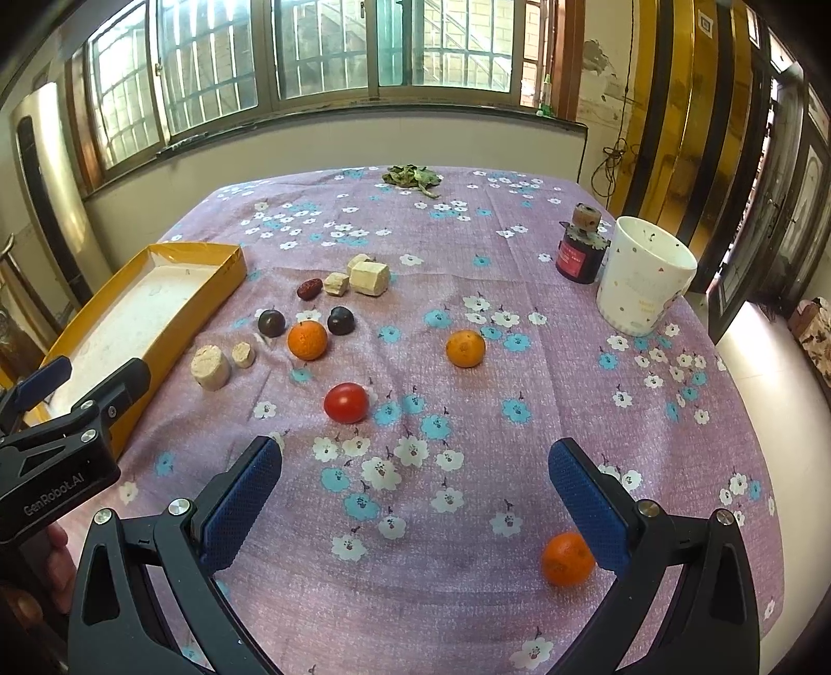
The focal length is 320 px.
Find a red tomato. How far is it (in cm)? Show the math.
Location: (347, 402)
Opposite edges: (323, 403), (369, 403)
Apparent span = 369 - 323 = 46 px
True span ≈ 3.2 cm
Depth = focal length * true span / apparent span = 320 * 3.2 / 46 = 22.3 cm
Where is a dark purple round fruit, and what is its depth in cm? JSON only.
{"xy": [272, 322], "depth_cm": 28.1}
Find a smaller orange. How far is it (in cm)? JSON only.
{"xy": [566, 558], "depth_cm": 13.6}
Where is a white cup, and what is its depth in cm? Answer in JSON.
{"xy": [650, 268], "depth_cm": 22.6}
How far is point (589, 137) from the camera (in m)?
1.021
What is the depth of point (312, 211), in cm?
49.1
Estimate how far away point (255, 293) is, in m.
0.328
